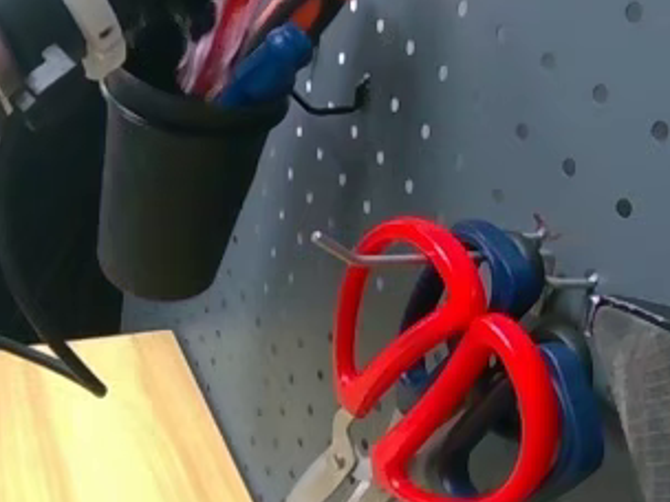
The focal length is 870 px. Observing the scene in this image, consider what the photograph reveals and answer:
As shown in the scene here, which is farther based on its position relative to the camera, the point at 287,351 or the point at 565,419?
the point at 287,351

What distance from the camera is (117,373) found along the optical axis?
58.4 cm

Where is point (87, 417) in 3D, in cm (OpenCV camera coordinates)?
(-15.9, 10.7, 54.1)

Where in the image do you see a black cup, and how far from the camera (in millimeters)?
(181, 186), 353 millimeters

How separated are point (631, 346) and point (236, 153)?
0.26 metres

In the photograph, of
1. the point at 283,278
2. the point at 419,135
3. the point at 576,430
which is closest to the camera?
the point at 576,430

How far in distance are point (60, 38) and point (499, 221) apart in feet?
0.50

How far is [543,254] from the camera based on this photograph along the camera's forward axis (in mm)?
274

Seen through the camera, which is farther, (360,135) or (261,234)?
(261,234)

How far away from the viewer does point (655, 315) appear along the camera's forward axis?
0.325ft

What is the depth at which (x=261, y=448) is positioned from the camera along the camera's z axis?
0.50 m

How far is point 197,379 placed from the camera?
0.60 meters

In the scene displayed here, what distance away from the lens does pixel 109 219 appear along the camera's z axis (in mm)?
378

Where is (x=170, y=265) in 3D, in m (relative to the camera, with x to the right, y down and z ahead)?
(-0.074, 0.006, 0.384)

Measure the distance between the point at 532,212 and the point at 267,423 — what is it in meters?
0.26

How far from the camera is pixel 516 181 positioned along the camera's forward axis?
11.18 inches

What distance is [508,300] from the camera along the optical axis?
0.24 metres

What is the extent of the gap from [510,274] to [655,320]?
0.477 feet
